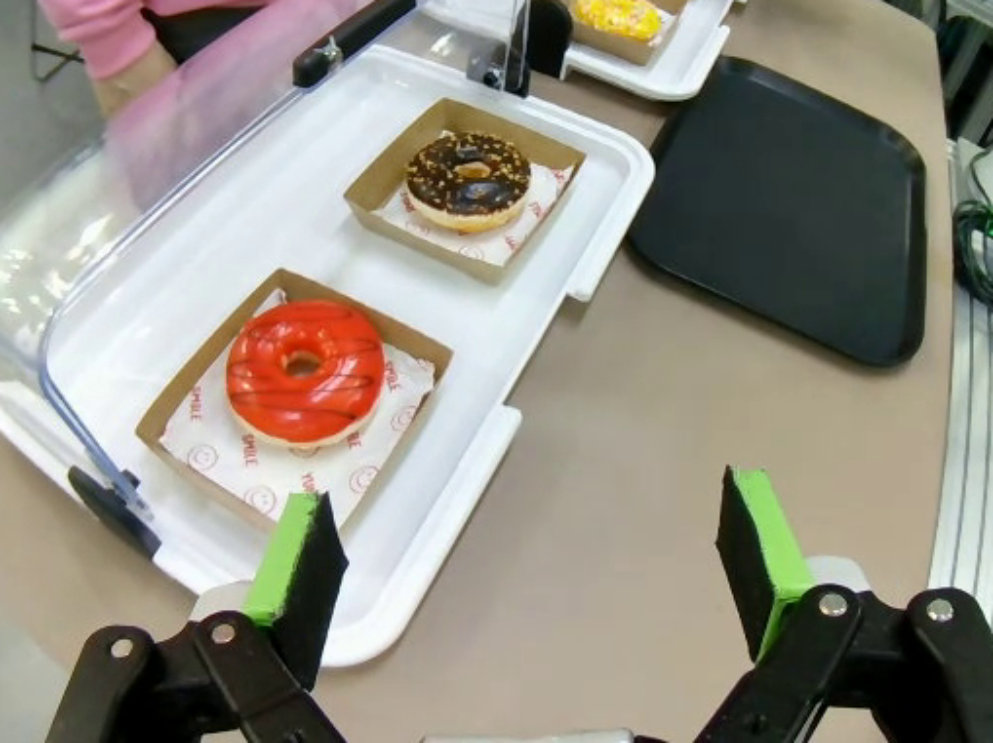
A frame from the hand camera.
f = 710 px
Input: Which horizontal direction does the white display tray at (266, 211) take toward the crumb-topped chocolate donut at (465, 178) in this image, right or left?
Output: Right.
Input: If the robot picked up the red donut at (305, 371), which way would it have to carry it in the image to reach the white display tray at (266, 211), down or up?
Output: Up.
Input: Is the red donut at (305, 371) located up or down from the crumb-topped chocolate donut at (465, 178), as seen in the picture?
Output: Down.
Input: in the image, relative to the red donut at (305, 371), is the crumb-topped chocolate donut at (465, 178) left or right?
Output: Right.
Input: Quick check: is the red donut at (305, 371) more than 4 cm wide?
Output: Yes.
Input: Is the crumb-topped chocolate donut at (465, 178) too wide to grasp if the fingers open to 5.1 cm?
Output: Yes.
